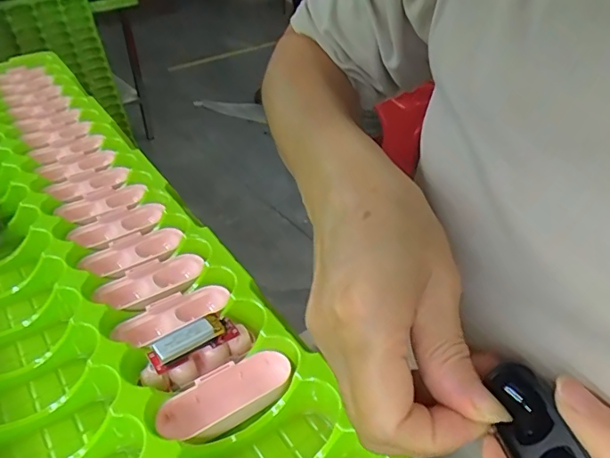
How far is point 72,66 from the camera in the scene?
3.557 ft

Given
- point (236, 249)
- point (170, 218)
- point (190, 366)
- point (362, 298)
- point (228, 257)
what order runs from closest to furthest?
point (362, 298)
point (190, 366)
point (228, 257)
point (170, 218)
point (236, 249)

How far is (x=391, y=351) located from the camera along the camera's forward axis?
167mm

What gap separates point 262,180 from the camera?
1.46 metres

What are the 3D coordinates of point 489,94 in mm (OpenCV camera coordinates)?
(78, -57, 215)

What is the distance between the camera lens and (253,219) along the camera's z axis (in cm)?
142.5

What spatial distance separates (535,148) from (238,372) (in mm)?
165

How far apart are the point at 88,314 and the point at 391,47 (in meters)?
0.22

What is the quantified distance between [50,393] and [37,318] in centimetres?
4.1

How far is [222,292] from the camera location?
11.17 inches

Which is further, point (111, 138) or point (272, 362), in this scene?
point (111, 138)

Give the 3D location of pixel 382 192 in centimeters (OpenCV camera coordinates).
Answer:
(3.0, -1.4, 19.9)

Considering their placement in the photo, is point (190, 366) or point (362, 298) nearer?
point (362, 298)

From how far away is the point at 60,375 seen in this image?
25.7 cm

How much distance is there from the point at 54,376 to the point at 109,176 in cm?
15.7

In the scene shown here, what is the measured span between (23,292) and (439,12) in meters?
0.27

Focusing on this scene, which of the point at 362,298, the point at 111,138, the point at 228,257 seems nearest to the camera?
the point at 362,298

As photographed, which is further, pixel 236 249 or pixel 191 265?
pixel 236 249

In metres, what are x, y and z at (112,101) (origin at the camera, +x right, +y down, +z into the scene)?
(-0.475, -0.316, 1.258)

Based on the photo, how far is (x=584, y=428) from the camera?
0.16 meters

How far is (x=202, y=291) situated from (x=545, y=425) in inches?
7.11

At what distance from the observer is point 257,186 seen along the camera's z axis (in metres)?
1.44

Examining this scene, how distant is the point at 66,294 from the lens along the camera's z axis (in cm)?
27.0
